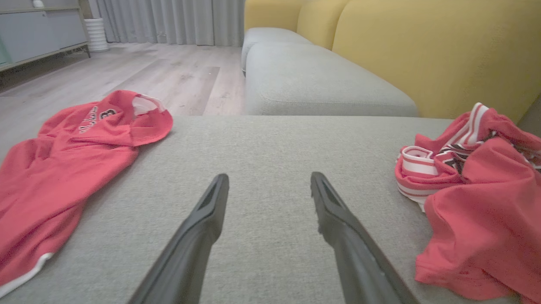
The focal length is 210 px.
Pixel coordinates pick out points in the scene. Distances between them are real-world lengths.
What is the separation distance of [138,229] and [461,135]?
355 mm

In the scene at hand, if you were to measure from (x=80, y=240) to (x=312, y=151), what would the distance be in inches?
11.32

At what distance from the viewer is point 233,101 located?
1.487 metres

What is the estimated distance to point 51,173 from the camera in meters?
0.225

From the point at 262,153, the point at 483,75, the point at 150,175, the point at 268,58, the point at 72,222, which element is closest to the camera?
the point at 72,222

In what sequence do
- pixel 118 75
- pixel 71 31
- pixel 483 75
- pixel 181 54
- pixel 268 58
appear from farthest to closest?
pixel 181 54, pixel 71 31, pixel 118 75, pixel 268 58, pixel 483 75

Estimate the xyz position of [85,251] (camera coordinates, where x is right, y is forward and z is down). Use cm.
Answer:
(-16.6, 17.7, 9.0)

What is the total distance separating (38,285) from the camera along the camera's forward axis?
0.499 ft

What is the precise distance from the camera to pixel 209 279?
166mm

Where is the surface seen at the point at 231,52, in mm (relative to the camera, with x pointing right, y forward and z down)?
(-543, 3012, -1393)

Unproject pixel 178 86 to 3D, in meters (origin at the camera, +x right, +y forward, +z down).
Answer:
(-0.734, 1.688, -0.520)

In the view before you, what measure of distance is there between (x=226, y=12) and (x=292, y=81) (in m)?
3.227

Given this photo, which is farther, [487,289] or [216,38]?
[216,38]

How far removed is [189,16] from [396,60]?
336.1cm

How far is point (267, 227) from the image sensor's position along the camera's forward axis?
8.13 inches

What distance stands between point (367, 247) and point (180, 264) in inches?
2.29

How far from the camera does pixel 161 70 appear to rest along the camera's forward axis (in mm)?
2064

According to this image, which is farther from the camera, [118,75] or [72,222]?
[118,75]

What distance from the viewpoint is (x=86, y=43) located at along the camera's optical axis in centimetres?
232.8

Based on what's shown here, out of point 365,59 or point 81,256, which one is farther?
point 365,59

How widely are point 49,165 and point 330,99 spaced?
2.088 ft

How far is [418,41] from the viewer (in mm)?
772

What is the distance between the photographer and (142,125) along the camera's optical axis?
0.331 m
